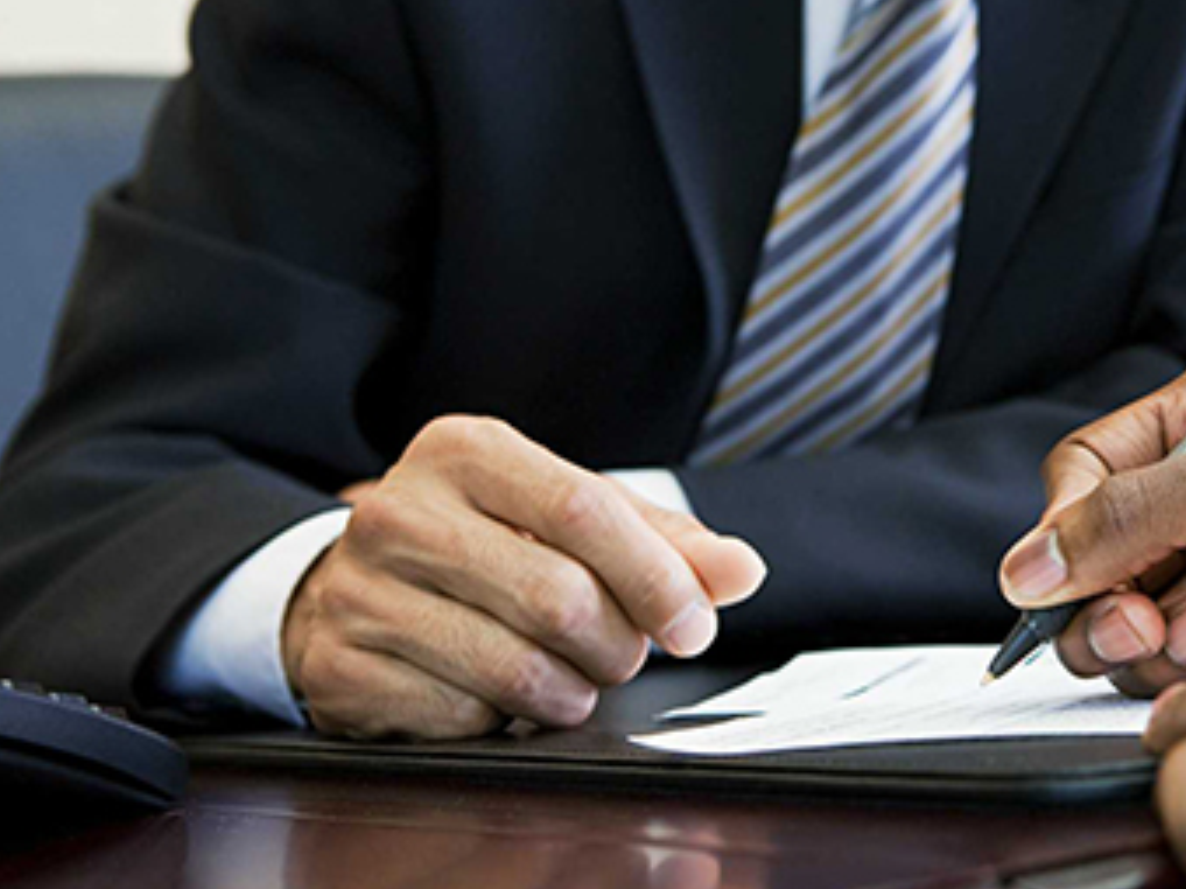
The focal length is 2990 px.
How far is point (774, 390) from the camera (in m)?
1.510
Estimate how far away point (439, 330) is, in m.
1.539
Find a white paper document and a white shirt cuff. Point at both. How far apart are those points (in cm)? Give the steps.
White paper document: pixel (900, 705), depth ≈ 97.7 cm
White shirt cuff: pixel (250, 628), depth ≈ 113.5 cm
Offset across the image ≈ 24.3 cm
Depth offset = 113.5 − 97.7 = 15.8 cm
Distance = √(offset across the image² + depth offset²) = √(24.3² + 15.8²) = 29.0 cm
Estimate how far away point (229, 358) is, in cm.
139.5
